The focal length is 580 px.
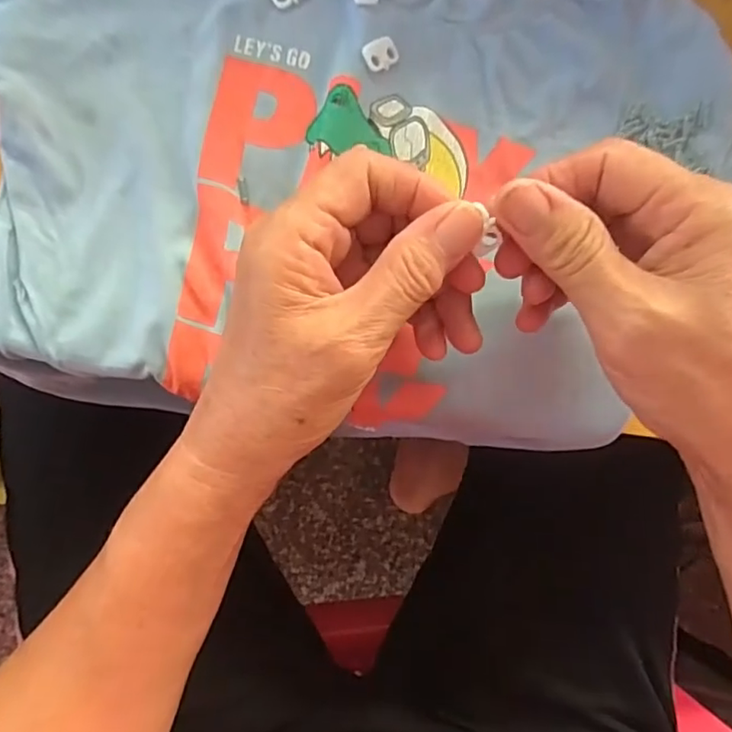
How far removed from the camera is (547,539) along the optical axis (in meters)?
0.39

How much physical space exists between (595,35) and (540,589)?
12.76 inches

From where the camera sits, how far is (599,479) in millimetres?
382

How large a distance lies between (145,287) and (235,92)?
99 mm

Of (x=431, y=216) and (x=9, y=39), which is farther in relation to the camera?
(x=9, y=39)

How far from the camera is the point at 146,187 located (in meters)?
0.26

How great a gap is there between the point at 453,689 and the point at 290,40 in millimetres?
389

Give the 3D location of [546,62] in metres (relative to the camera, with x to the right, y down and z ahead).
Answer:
(0.086, -0.146, 0.279)

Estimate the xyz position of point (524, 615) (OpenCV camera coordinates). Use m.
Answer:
(0.104, 0.164, 0.383)

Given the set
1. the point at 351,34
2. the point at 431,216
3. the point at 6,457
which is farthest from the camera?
the point at 6,457

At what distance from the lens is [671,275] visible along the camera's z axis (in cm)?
18.7

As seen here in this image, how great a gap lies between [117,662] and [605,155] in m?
0.25

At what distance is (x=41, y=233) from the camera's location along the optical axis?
0.25 metres

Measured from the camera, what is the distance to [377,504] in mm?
788

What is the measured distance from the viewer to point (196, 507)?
0.21 metres

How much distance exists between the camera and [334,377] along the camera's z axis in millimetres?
193

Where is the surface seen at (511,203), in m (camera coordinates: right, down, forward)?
(0.048, -0.054, 0.193)

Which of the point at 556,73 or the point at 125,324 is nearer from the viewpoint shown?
the point at 125,324

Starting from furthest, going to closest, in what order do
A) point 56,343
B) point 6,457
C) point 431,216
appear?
point 6,457 → point 56,343 → point 431,216

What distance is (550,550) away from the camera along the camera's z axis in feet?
1.28

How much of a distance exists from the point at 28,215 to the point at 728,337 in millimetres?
272

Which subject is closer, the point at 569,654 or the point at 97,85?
the point at 97,85

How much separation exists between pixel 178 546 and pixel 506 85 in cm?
25.2
